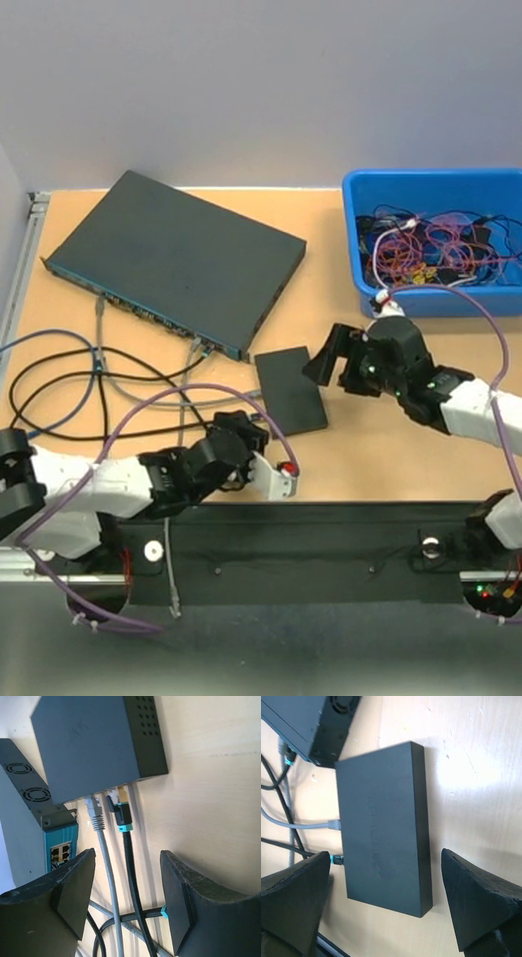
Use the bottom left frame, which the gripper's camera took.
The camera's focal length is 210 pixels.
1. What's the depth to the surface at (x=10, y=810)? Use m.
0.378 metres
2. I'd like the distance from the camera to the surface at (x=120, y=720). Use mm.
122 millimetres
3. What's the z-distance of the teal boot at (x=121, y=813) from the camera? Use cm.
15.9 centimetres
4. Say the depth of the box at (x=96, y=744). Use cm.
14.6 centimetres
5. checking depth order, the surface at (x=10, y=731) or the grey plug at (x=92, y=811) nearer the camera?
the grey plug at (x=92, y=811)
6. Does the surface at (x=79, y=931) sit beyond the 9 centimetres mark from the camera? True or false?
true
